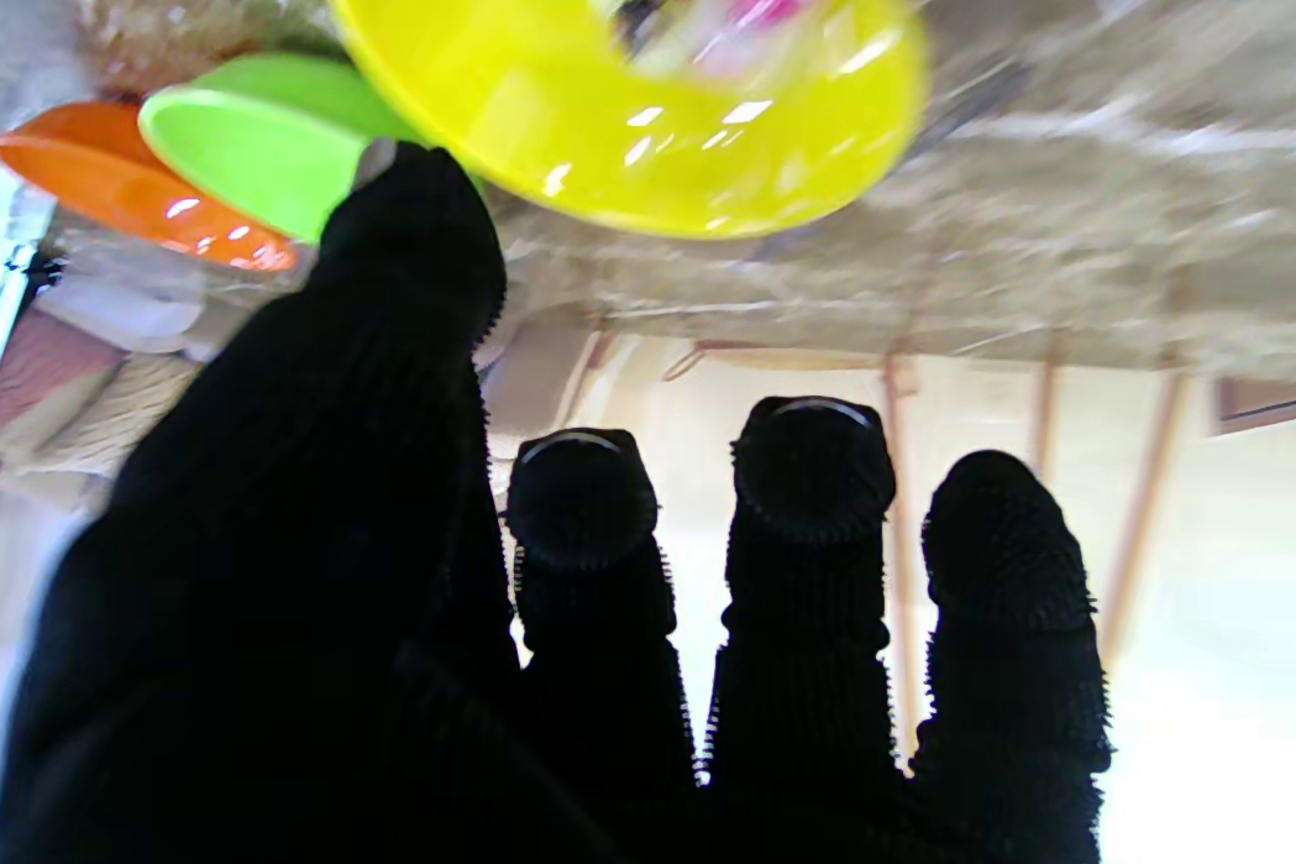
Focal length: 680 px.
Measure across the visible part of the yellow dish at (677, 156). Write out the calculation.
True size ~ 15.1 cm
Edge pixels: (400, 113), (921, 113)
Size in the image = 921 - 400 = 521 px
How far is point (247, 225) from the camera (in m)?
0.406
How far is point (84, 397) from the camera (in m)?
0.850
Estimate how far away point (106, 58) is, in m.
0.317
